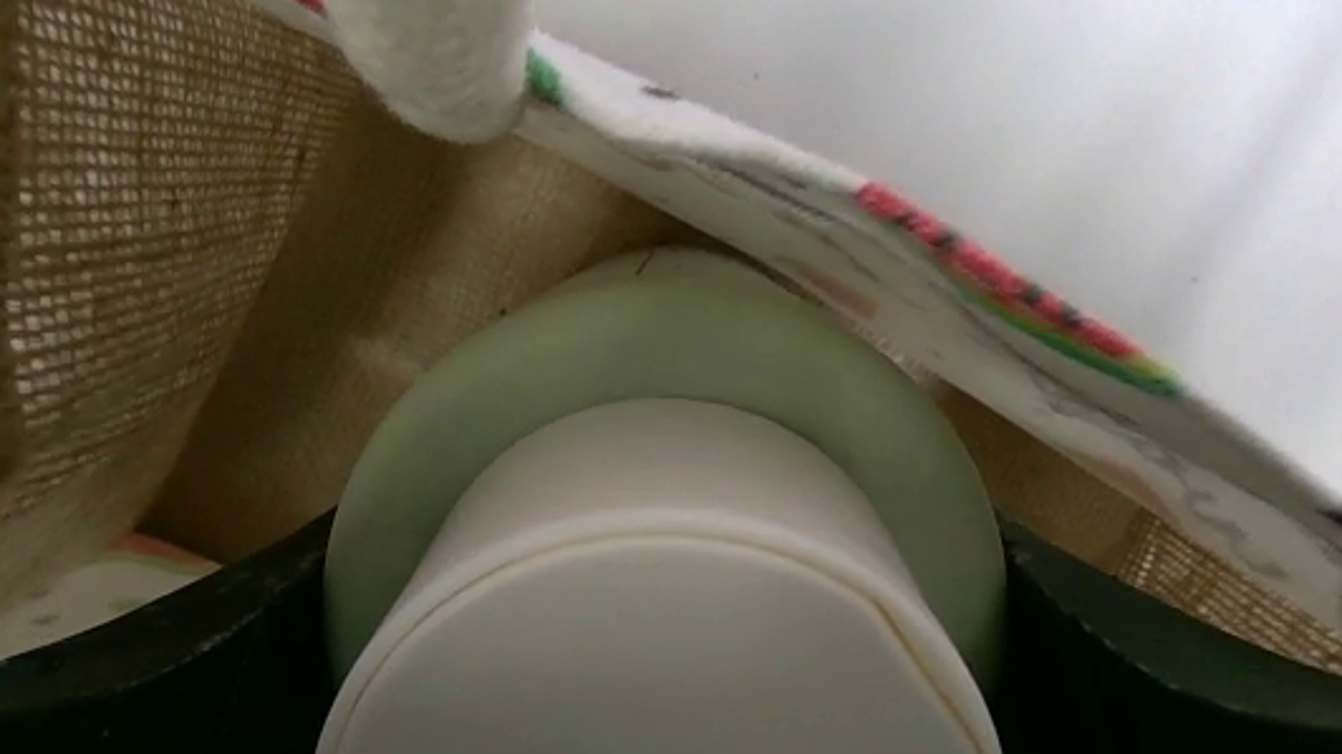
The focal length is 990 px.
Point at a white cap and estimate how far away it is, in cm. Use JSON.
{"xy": [659, 699], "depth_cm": 7.2}
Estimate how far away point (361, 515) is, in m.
0.103
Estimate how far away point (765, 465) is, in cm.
9.0
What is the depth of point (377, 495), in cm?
10.3
